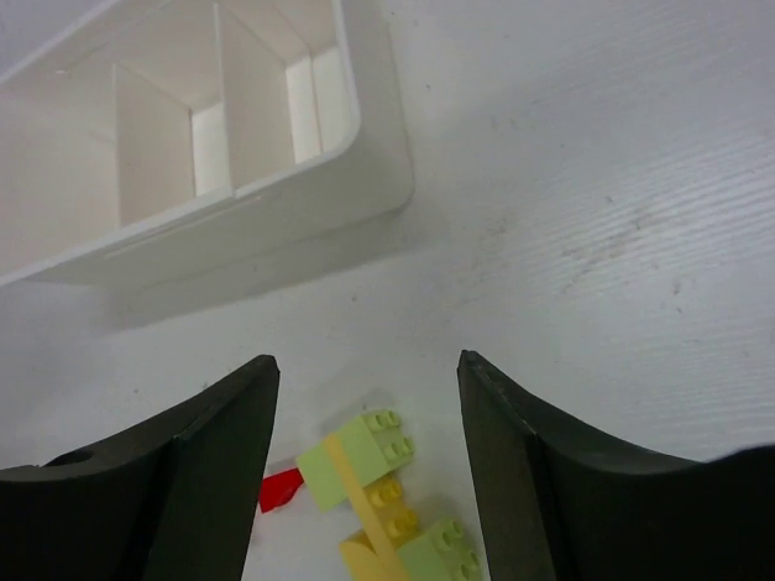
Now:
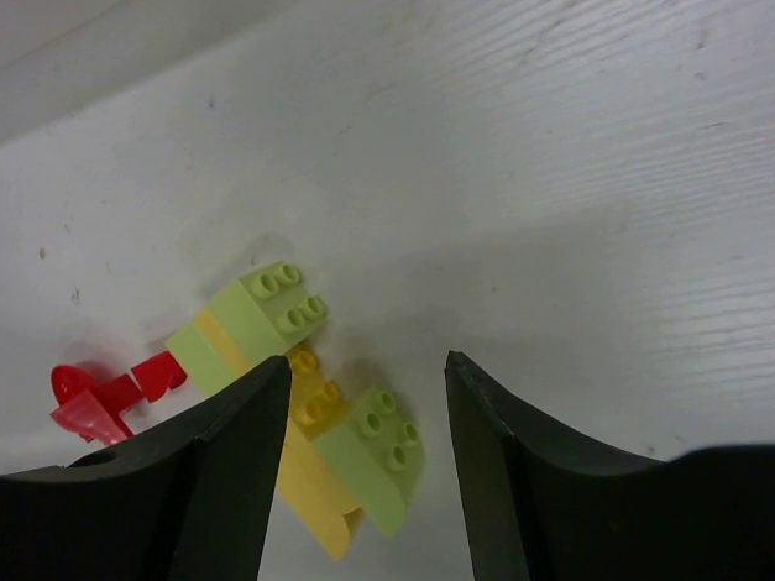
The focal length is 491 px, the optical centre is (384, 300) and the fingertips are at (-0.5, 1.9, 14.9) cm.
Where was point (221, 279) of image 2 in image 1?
[338, 418]
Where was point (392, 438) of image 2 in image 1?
[460, 557]
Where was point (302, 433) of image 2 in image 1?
[389, 542]
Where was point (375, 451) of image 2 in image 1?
[446, 564]
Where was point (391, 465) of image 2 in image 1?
[458, 578]
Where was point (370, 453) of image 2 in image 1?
[442, 562]
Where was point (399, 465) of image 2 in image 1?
[465, 580]
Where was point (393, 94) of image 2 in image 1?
[479, 303]
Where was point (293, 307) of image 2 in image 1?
[395, 441]
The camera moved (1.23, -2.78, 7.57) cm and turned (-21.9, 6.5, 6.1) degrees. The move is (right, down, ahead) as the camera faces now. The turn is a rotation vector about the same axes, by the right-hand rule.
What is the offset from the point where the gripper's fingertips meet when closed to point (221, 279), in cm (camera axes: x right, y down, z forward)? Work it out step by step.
Same point in image 1: (338, 418)
Lens distortion: small
With the camera's turn undone = (338, 418) rotated by (21.9, -6.5, -6.1) degrees = (285, 235)
Disparity in x = 285 - 221 = 64 px
Pixels from centre = 285 - 384 = -99 px
Depth = (focal length * move right - pixels from centre * move ahead) / disparity = (491 * 1.23 - (-99) * 7.57) / 64 = (603.93 - (-749.43)) / 64 = 1353.36 / 64 = 21.1 cm
Right of the camera = (x - centre x) * depth / focal length = (221 - 384) * 21.1 / 491 = -7.0 cm
Down from the camera = (y - centre y) * depth / focal length = (279 - 300) * 21.1 / 491 = -0.9 cm
From the fingertips = (right, down, depth) - fingertips = (-7.0, -0.9, 21.1) - (-0.5, 1.9, 14.9) = (-6.5, -2.8, 6.2) cm
Between the fingers? no
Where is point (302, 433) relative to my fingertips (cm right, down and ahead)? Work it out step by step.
Same point in image 1: (389, 542)
Lens distortion: small
With the camera's turn undone = (389, 542) rotated by (21.9, -6.5, -6.1) degrees = (349, 339)
Disparity in y = 339 - 433 = -94 px
Pixels from centre = 339 - 300 = 39 px
Depth = (focal length * move down - pixels from centre * move ahead) / disparity = (491 * (-2.78) - 39 * 7.57) / (-94) = (-1364.98 - 295.23) / (-94) = -1660.21 / (-94) = 17.7 cm
Right of the camera = (x - centre x) * depth / focal length = (302 - 384) * 17.7 / 491 = -3.0 cm
Down from the camera = (y - centre y) * depth / focal length = (433 - 300) * 17.7 / 491 = 4.8 cm
From the fingertips = (right, down, depth) - fingertips = (-3.0, 4.8, 17.7) - (-0.5, 1.9, 14.9) = (-2.5, 2.9, 2.8) cm
Between the fingers? no
